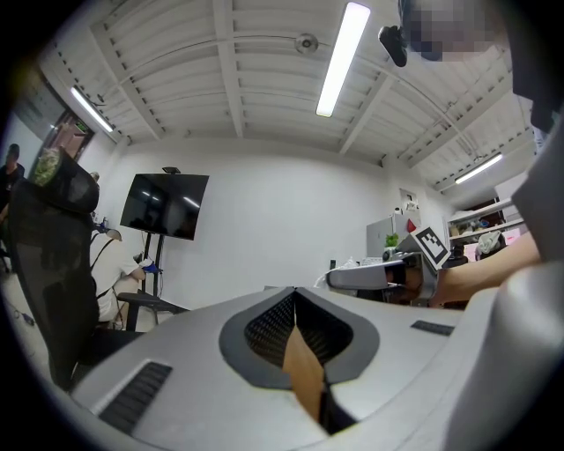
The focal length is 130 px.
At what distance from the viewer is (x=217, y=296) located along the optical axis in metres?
1.28

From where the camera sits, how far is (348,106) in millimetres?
1318

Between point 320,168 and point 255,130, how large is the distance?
1.21 metres

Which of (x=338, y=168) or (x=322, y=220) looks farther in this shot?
(x=338, y=168)

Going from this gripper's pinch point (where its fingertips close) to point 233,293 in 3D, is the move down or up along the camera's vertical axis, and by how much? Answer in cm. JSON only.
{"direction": "down", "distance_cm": 75.9}

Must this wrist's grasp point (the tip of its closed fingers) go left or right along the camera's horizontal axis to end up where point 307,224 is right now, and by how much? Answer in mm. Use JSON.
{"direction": "right", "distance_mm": 203}

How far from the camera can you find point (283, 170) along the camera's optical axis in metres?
1.75

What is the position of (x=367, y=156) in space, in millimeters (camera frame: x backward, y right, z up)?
(-2064, 1409, 1179)

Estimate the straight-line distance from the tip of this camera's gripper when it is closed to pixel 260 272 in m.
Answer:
1.44

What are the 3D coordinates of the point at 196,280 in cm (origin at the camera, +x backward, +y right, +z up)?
(-128.3, -109.0, -68.9)

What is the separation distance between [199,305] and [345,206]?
2229 millimetres

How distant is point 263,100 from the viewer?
1369mm

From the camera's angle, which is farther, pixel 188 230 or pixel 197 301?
pixel 197 301

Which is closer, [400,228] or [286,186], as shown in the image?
[400,228]

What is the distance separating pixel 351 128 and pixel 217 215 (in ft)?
7.07

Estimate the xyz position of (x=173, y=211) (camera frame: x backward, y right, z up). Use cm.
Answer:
(-108.5, -117.4, 9.7)

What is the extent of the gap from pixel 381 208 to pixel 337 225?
2.791ft

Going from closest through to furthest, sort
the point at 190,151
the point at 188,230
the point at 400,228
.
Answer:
the point at 188,230, the point at 400,228, the point at 190,151

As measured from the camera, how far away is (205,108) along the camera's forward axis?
4.597 feet

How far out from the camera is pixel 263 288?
4.510ft

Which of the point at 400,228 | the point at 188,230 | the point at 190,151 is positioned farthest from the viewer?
the point at 190,151

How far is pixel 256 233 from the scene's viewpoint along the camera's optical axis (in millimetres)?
1506

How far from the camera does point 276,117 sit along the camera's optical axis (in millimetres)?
1621

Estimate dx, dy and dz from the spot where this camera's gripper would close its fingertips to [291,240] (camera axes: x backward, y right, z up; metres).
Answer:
(-1.431, 0.009, -0.175)

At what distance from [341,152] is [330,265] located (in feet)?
5.69

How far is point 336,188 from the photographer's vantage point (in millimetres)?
1789

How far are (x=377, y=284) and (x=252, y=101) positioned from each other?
216.5cm
